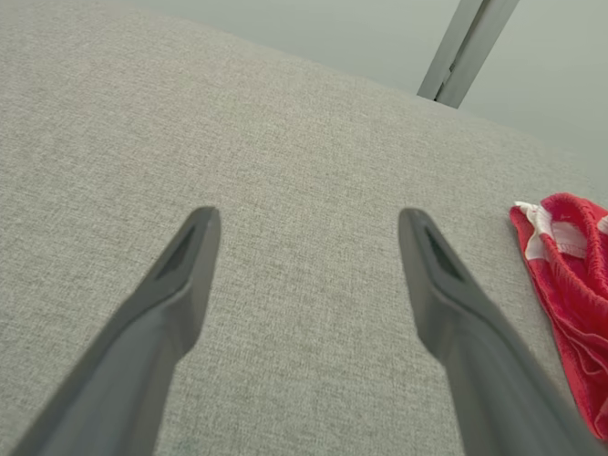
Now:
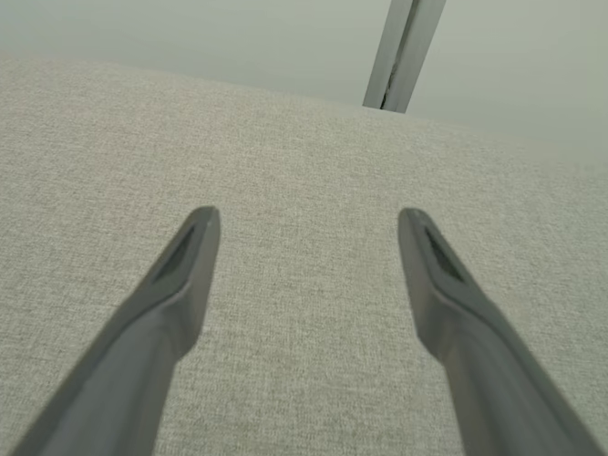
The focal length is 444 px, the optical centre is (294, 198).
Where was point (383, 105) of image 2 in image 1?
[438, 95]
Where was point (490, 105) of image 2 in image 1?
[542, 119]
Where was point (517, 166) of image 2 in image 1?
[569, 173]
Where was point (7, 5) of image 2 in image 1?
out of view
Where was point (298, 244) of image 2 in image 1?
[362, 206]
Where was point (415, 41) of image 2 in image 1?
[477, 44]
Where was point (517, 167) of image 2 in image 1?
[569, 174]
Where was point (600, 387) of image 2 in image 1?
out of view
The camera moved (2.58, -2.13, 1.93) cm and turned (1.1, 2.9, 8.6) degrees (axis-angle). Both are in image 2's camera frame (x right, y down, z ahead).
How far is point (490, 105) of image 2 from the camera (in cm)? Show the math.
In image 1: (542, 119)
Lens distortion: small
Without the rotation = (542, 119) rotated by (-1.1, -2.9, -8.6) degrees = (499, 96)
Shift in x = 499 − 490 = 9 px, too small to triangulate
Depth ≈ 75.3 cm
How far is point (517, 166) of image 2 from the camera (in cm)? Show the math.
In image 1: (569, 173)
Lens distortion: small
Without the rotation = (569, 173) rotated by (-1.1, -2.9, -8.6) degrees = (533, 144)
Shift in y = 144 − 166 = -22 px
Pixels from centre = 144 − 198 = -54 px
Depth = (focal length × move down − pixels from centre × move ahead) ÷ shift = (444 × (-2.13) − (-54) × 1.93) ÷ (-22) = (-945.72 − (-104.22)) ÷ (-22) = -841.5 ÷ (-22) = 38.2 cm
